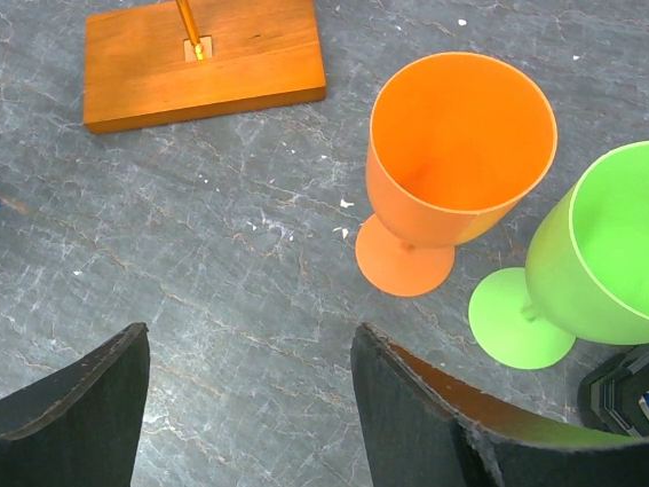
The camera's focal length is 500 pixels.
Q1. Along the approach vector, what's the offset from the TCP to the orange cup at 461,126?
A. 32.8 cm B. 69.4 cm C. 7.3 cm D. 15.5 cm
A1. D

Q2. Is the tool tip left of the orange cup at 461,126?
A. No B. Yes
A2. B

Q3. Along the tool's pointing axis, how far past the tip is the green cup at 630,280?
A. 5.5 cm B. 13.8 cm C. 8.7 cm
A3. C

Q4. Which side would I find the green cup at 630,280 on relative to my fingers, left or right?
A. right B. left
A4. A

